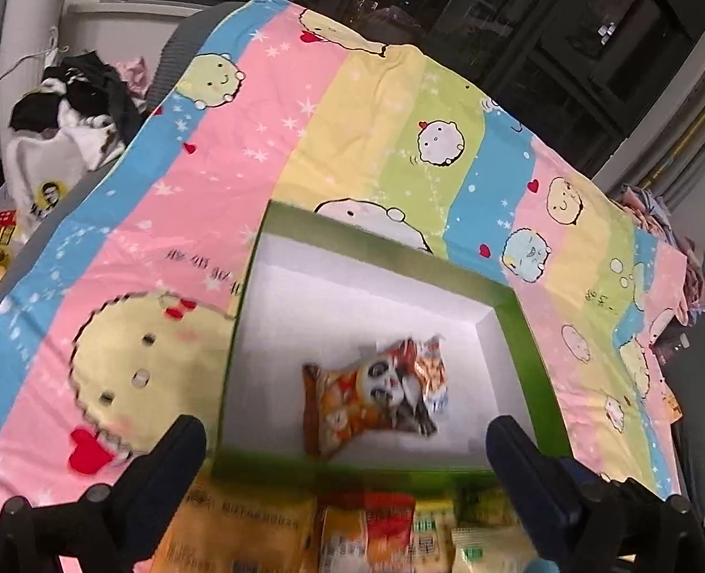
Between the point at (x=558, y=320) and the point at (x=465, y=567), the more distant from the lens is the point at (x=558, y=320).
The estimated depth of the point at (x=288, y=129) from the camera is 0.413 metres.
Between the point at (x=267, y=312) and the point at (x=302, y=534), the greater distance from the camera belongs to the point at (x=267, y=312).
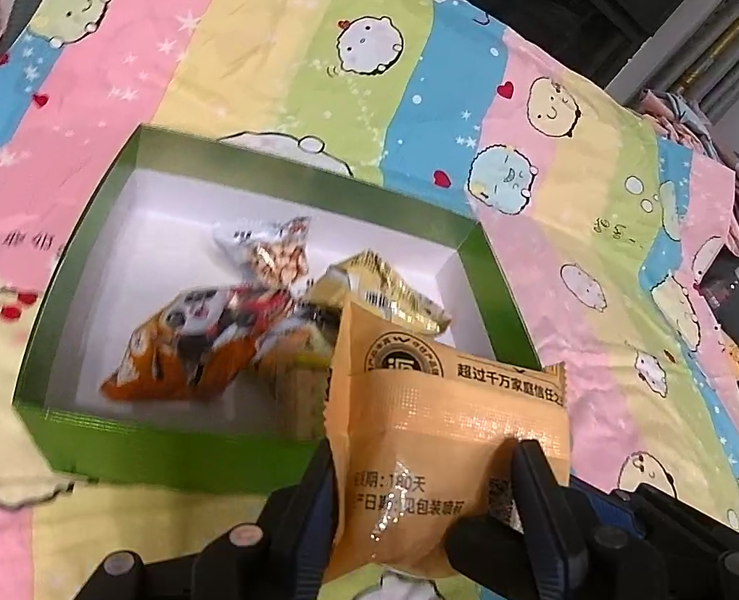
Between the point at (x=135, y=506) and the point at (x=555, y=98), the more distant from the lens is the point at (x=555, y=98).
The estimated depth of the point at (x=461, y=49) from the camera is 0.474 metres.
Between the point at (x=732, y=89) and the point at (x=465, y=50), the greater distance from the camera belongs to the point at (x=732, y=89).
